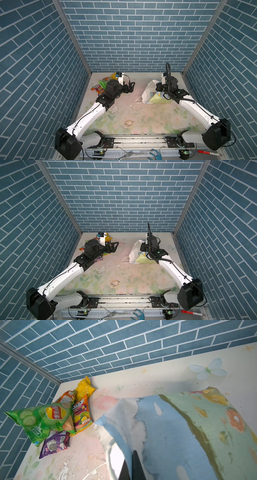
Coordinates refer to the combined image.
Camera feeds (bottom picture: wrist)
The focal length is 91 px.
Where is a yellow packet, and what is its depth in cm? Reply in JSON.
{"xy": [85, 387], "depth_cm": 49.8}
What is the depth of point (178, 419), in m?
0.118
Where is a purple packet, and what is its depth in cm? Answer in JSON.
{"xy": [55, 443], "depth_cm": 40.7}
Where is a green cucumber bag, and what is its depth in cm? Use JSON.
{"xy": [43, 419], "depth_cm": 34.3}
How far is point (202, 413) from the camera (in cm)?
12.2
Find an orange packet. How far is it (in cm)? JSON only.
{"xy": [66, 397], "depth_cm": 48.5}
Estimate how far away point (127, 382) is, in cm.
46.0
